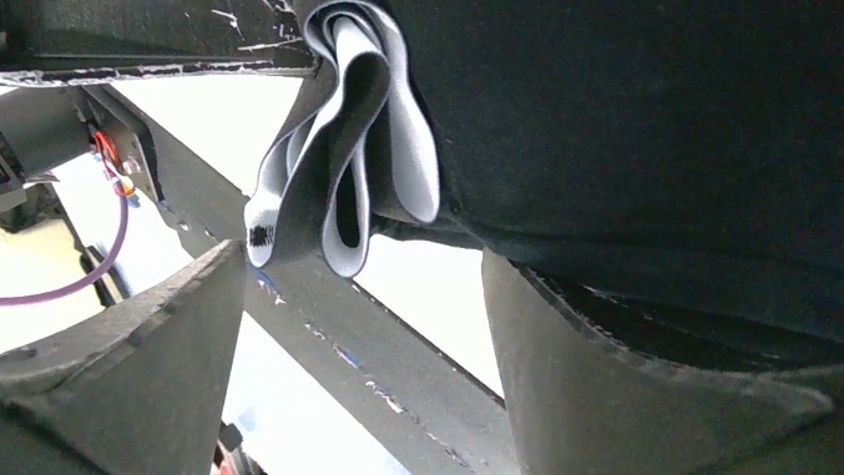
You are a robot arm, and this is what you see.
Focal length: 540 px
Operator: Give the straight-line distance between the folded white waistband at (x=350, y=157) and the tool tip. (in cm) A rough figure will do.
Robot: 3 centimetres.
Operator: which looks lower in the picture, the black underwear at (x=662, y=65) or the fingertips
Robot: The fingertips.
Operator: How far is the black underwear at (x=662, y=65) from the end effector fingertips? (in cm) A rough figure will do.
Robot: 9 centimetres.
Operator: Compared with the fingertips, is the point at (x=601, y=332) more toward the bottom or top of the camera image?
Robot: Bottom.
